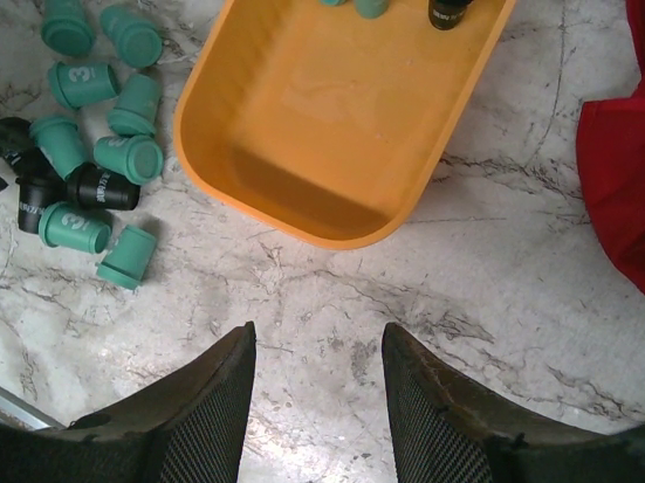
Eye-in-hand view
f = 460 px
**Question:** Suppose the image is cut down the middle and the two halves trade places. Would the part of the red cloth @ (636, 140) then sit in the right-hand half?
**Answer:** No

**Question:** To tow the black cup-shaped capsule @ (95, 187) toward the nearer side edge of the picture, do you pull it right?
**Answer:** No

